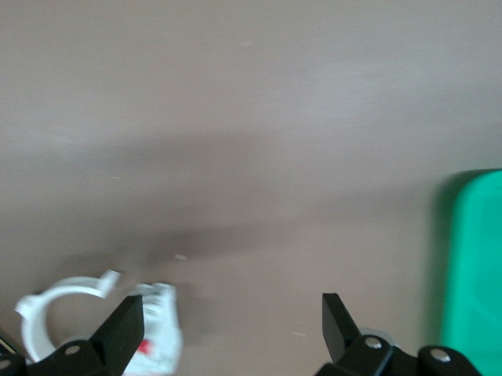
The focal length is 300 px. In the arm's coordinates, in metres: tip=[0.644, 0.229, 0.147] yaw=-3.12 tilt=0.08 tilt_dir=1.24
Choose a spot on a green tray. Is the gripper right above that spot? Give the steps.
Green tray: pixel (473, 303)
Spot straight below the gripper: (244, 219)
Error right in the picture ~ 0.249 m
Error up in the picture ~ -0.100 m
Picture right, in the arm's axes = (cos(yaw), sin(yaw)) = (cos(-3.12), sin(-3.12)) = (-1.000, -0.022)
Picture up, in the arm's axes = (-sin(yaw), cos(yaw)) = (0.022, -1.000)
Move = error right * picture right + error up * picture up = 0.249 * (-1.000, -0.022) + (-0.100) * (0.022, -1.000) = (-0.251, 0.095) m
New position = tip + move = (0.644, 0.229) + (-0.251, 0.095) = (0.393, 0.324) m
Distance to move = sqrt((-0.251)**2 + 0.095**2) = 0.268 m
Lined up (within 0.02 m)? 0.268 >= 0.02, so no
